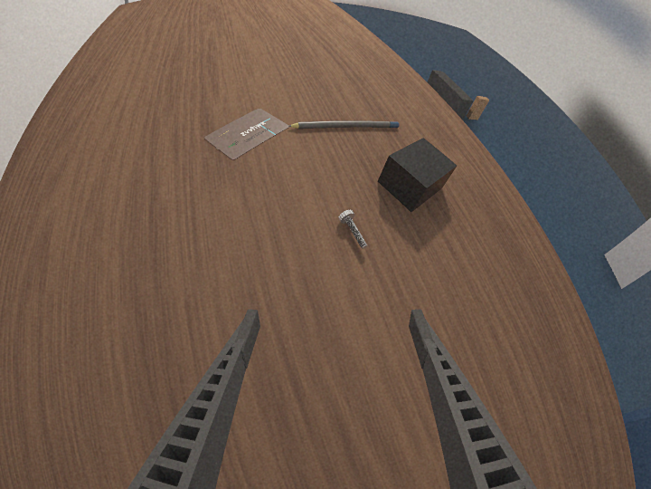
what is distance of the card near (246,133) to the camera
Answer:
315 mm
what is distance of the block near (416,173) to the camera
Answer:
271 mm
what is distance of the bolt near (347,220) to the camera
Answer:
264 mm
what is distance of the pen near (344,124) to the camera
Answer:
344 mm
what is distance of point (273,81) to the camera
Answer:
387 mm
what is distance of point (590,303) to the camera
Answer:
1374 mm
